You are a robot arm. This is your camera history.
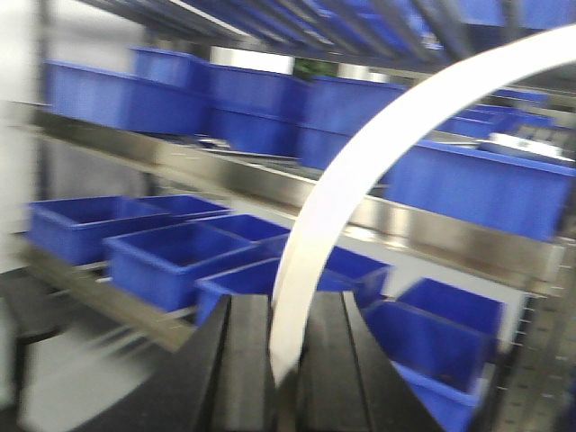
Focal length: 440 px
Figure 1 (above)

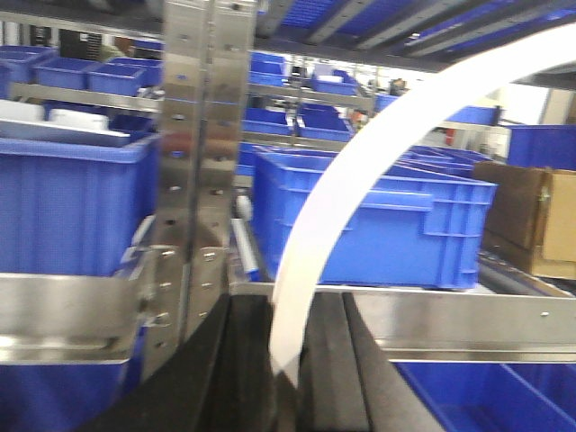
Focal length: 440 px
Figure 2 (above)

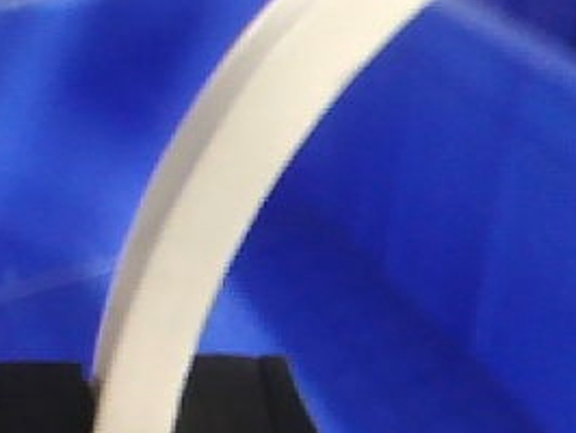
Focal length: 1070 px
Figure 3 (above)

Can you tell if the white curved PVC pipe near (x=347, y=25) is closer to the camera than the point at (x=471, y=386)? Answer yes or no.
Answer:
Yes.
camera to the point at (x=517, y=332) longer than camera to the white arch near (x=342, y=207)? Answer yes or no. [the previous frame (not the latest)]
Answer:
Yes.
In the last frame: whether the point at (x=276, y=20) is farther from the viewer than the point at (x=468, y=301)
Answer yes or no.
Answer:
No.
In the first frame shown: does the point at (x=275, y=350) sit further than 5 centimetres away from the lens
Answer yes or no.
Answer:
Yes.
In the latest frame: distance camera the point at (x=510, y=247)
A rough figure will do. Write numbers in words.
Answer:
Forty-seven centimetres.
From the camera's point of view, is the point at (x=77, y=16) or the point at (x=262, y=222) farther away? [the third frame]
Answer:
The point at (x=262, y=222).
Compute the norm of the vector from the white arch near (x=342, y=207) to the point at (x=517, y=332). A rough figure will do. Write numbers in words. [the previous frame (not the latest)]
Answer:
Sixty-eight centimetres.
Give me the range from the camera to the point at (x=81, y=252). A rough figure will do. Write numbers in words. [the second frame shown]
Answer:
Fifty-two centimetres.
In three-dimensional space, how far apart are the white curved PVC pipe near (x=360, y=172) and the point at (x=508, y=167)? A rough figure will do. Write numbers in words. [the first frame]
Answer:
Ninety-two centimetres.
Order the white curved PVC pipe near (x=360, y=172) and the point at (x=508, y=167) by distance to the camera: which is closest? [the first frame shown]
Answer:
The white curved PVC pipe near (x=360, y=172).
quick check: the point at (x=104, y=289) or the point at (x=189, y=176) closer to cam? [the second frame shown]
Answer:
The point at (x=104, y=289).
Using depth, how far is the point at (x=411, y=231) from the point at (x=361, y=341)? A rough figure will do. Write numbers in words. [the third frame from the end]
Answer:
Ninety-four centimetres.
